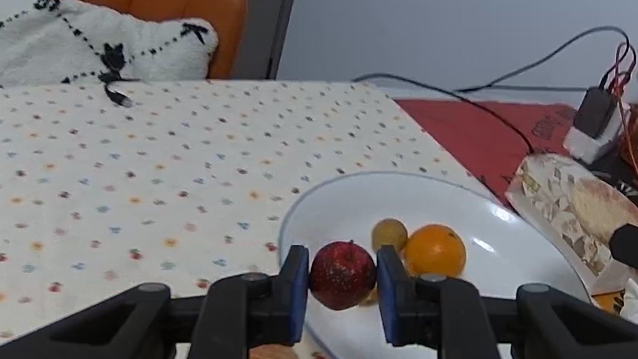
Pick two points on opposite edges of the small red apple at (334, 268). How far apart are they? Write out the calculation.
Actual size ≈ 2.0 cm
Endpoints: (318, 251), (364, 298)
Apparent size = √((364 - 318)² + (298 - 251)²) = 66 px
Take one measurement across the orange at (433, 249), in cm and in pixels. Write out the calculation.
Actual size ≈ 4.0 cm
Endpoints: (403, 249), (466, 251)
Apparent size = √((466 - 403)² + (251 - 249)²) = 63 px
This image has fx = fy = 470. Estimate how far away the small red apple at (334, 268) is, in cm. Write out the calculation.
Distance from the camera = focal length · actual size / apparent size = 470 · 2.0 / 66 = 14.2 cm
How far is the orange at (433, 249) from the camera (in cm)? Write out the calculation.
Distance from the camera = focal length · actual size / apparent size = 470 · 4.0 / 63 = 29.8 cm
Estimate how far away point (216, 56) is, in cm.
77.1
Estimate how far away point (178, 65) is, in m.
0.721
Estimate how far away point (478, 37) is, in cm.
104.9
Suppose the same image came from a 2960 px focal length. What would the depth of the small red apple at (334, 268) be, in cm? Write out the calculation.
Distance from the camera = focal length · actual size / apparent size = 2960 · 2.0 / 66 = 89.7 cm
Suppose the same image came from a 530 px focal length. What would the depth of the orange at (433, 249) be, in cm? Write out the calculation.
Distance from the camera = focal length · actual size / apparent size = 530 · 4.0 / 63 = 33.7 cm
